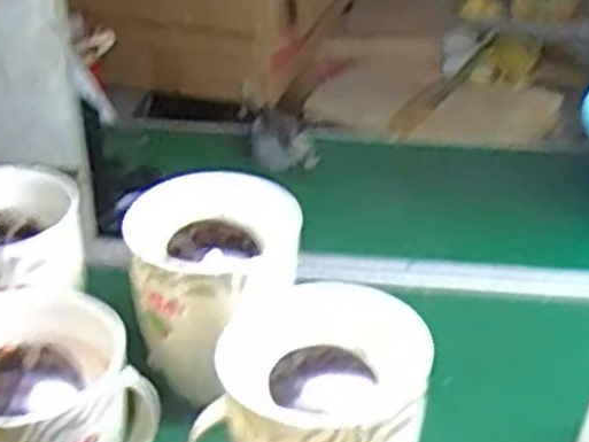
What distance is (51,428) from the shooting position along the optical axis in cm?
55.7

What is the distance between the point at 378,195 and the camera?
44.78 inches

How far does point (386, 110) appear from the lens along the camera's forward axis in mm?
1328

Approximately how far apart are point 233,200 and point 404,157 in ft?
1.457

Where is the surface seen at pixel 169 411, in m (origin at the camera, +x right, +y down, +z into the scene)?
(-0.104, 0.158, 0.746)

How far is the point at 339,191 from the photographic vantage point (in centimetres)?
111.1

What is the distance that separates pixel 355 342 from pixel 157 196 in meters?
0.200

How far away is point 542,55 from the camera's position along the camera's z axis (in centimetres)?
242.4

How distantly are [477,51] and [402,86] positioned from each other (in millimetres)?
1028

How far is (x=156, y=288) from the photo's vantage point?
2.272ft

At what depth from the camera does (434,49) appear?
1.477 meters

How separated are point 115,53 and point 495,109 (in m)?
0.679

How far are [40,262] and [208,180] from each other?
149 millimetres

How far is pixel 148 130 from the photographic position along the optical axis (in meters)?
1.065

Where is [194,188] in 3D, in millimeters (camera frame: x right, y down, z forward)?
(-81, -26, 735)

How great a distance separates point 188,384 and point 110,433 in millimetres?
138

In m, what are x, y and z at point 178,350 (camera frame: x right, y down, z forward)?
(-0.092, 0.103, 0.718)

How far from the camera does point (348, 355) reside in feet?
2.148
